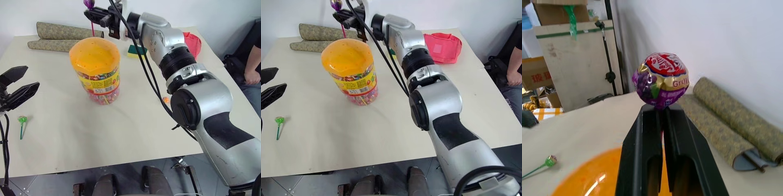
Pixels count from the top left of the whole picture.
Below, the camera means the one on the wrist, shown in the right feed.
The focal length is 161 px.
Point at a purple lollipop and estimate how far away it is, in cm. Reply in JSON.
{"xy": [662, 81], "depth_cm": 7.0}
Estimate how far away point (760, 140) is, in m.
0.37
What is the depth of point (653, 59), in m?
0.08
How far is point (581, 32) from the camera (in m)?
0.88
